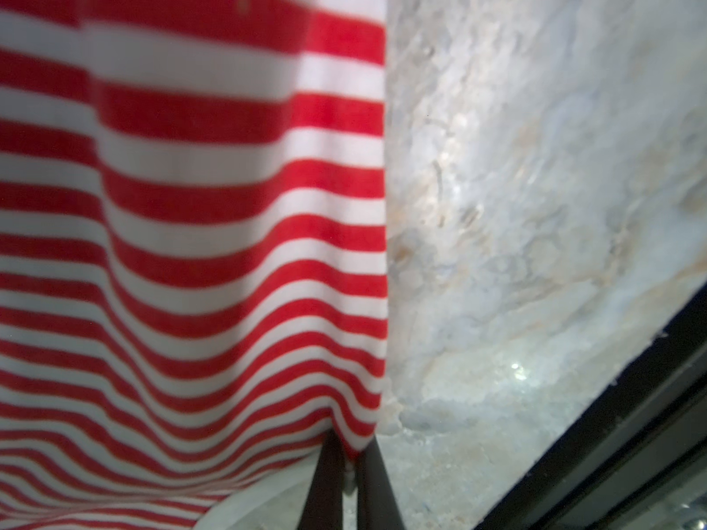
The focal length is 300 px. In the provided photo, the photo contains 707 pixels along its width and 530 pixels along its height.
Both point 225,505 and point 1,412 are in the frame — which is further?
point 225,505

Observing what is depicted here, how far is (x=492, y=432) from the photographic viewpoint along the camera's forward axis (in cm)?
10.3

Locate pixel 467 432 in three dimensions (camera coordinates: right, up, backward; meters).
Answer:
(0.039, -0.054, -0.102)

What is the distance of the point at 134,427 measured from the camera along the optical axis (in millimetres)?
82

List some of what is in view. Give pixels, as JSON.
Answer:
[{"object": "striped cloth", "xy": [157, 230]}]

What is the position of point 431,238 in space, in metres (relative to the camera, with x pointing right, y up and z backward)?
(0.018, 0.005, -0.067)

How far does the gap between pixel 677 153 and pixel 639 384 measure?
70mm

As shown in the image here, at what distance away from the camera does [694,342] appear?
8.6cm

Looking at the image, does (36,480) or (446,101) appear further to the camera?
(36,480)

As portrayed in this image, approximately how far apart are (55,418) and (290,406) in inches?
2.52

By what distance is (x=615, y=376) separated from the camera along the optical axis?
0.093m

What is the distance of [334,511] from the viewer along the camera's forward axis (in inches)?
2.42

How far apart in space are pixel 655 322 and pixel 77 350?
0.496 ft

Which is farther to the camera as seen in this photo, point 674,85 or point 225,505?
point 225,505

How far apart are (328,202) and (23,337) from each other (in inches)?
3.04

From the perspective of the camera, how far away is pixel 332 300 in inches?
2.71

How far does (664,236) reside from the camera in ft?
0.233

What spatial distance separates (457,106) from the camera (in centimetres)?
5.5
